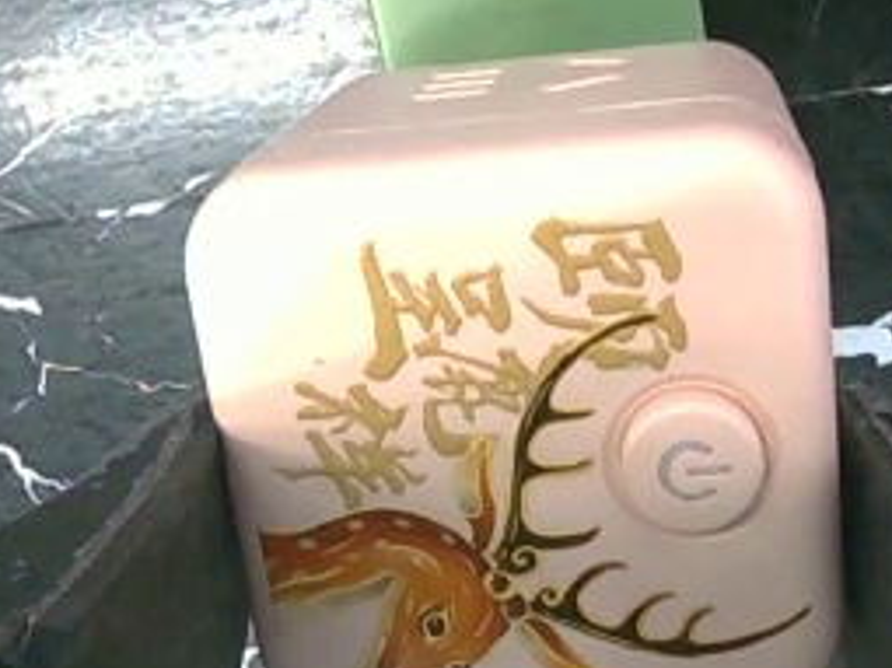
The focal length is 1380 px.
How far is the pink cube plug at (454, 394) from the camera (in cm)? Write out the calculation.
Real span ≈ 5.4 cm
Endpoints: (216, 410), (830, 371)
Apparent span = √((830 - 216)² + (410 - 371)²) = 615 px
Distance = focal length × real span / apparent span = 1380 × 5.4 / 615 = 12.1 cm
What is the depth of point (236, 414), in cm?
12.2
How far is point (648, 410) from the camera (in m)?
0.118
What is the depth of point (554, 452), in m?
0.120
